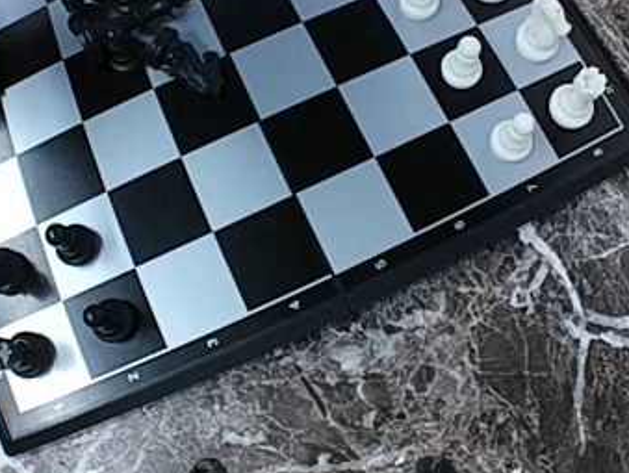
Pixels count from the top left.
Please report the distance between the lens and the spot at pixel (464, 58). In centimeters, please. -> ~21.8 cm
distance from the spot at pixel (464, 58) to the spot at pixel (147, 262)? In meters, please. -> ~0.136 m
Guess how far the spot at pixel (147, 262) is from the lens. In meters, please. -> ~0.226 m
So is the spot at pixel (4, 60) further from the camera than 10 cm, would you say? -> yep
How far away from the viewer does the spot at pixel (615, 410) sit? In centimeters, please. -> ~22.4 cm
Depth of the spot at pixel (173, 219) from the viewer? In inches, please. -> ~9.0 in
